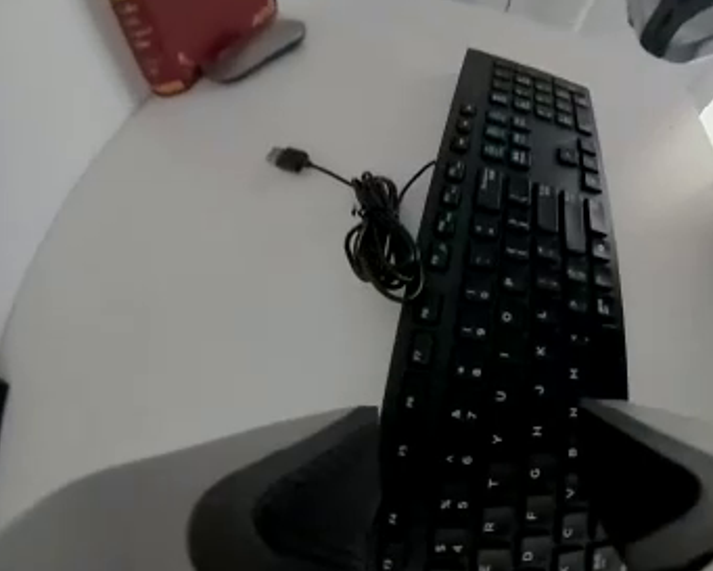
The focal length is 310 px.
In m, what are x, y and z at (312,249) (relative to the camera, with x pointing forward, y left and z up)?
(0.192, 0.026, 0.020)

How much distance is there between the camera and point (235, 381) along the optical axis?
173 mm

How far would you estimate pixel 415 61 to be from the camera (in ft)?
0.818

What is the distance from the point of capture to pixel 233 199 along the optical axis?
212mm

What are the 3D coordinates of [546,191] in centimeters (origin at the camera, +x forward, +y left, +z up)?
(15.9, -11.1, 5.6)

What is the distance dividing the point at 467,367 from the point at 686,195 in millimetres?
257

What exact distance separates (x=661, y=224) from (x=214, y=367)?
31.6 cm

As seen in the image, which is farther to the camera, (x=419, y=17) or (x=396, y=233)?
(x=419, y=17)

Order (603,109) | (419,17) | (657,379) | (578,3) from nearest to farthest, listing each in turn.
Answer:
(657,379), (603,109), (419,17), (578,3)

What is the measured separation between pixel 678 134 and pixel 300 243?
37.6 centimetres

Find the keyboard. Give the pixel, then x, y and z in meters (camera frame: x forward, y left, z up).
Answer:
(523, 270), at (0.146, -0.084, 0.006)

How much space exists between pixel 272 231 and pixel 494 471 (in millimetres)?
177

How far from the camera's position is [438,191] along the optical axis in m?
0.171

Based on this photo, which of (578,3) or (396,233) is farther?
(578,3)

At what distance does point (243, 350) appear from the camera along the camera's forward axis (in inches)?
6.98

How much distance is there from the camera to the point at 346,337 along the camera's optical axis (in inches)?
6.78

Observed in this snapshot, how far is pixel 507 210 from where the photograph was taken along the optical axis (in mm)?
159

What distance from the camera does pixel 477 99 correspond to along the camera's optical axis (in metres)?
0.196
